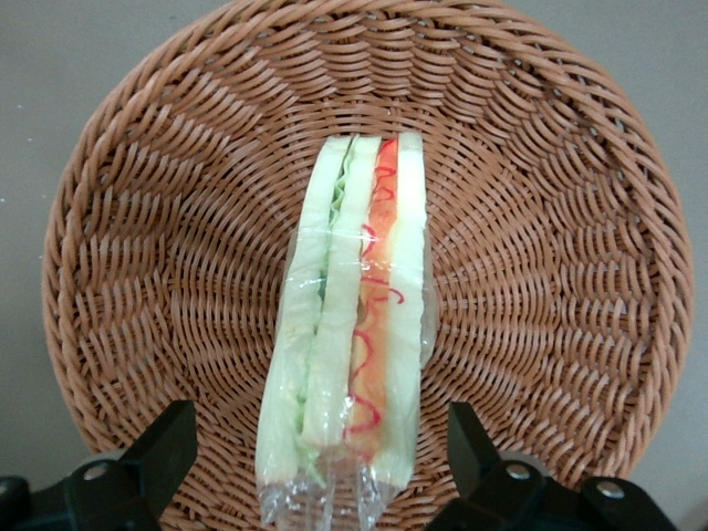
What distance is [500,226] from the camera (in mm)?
224

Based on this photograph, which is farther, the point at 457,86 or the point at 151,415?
the point at 151,415

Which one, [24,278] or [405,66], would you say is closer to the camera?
[405,66]

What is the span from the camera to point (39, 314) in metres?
0.254

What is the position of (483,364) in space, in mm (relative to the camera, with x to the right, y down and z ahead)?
(72, 53, 241)

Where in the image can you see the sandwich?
(352,332)

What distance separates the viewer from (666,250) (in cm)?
18.0

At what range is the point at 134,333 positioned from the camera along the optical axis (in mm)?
227

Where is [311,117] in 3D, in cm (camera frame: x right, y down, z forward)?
(-2.3, -7.8, 21.9)

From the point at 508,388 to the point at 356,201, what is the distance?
14.6 cm

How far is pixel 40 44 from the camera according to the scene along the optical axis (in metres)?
0.225

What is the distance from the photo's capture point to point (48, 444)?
27.1cm

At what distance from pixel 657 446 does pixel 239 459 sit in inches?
10.07

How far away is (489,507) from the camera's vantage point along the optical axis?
88mm

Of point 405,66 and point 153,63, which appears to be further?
point 405,66

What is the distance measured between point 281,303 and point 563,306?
0.529 feet

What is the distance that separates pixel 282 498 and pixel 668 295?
17.6 cm

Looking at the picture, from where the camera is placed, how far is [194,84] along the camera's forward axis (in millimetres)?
184
